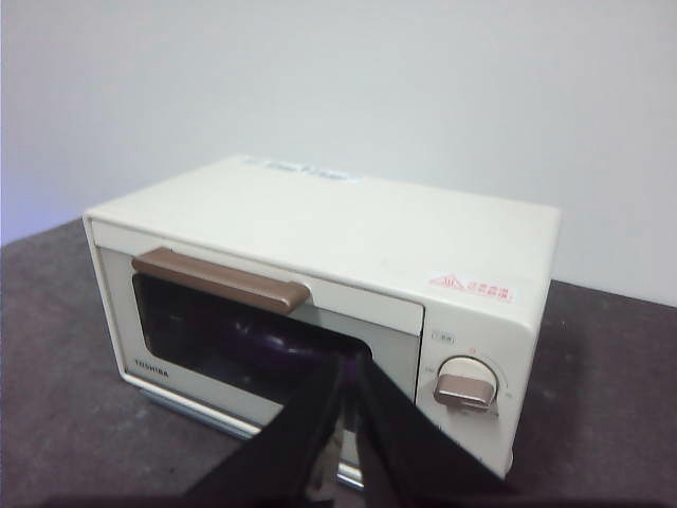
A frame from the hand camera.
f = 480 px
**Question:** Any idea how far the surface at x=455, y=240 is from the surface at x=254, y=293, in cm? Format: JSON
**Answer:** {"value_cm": 15.5}

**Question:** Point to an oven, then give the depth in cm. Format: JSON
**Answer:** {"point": [316, 275], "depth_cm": 31.7}

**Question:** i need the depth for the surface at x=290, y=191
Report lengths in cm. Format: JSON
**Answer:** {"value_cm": 45.2}

